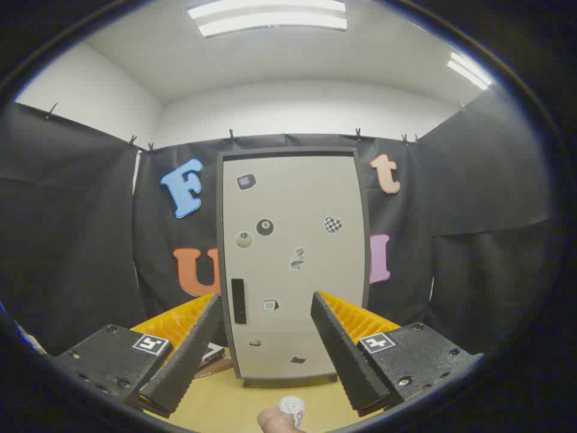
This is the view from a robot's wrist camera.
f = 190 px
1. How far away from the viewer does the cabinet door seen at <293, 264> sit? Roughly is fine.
47 cm from the camera.
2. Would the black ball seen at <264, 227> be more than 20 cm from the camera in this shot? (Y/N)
Y
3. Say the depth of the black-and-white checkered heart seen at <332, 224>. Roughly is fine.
About 48 cm from the camera.
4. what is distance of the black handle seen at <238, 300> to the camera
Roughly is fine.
Its depth is about 45 cm.
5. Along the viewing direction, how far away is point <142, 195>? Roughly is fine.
Approximately 91 cm.
